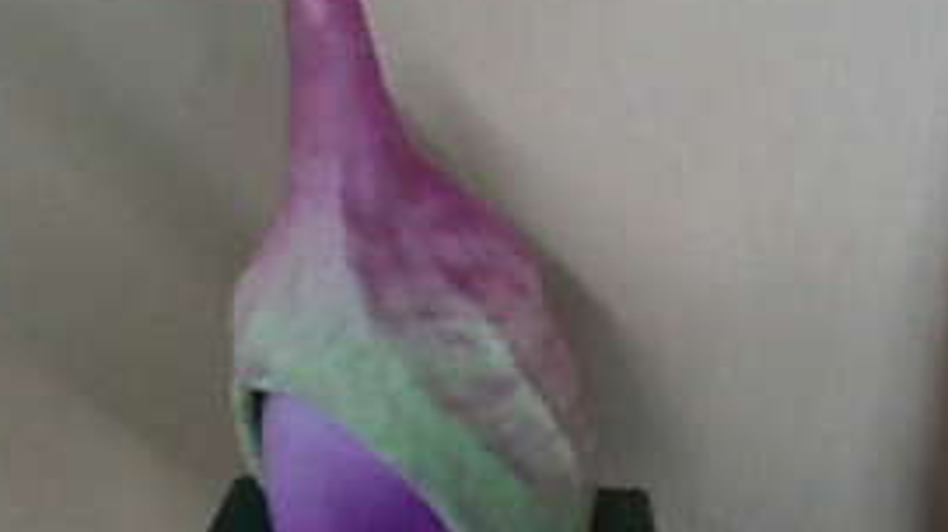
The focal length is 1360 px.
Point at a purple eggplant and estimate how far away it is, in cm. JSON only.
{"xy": [411, 400], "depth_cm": 12.3}
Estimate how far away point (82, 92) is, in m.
0.172
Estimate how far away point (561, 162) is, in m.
0.170
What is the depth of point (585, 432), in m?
0.143
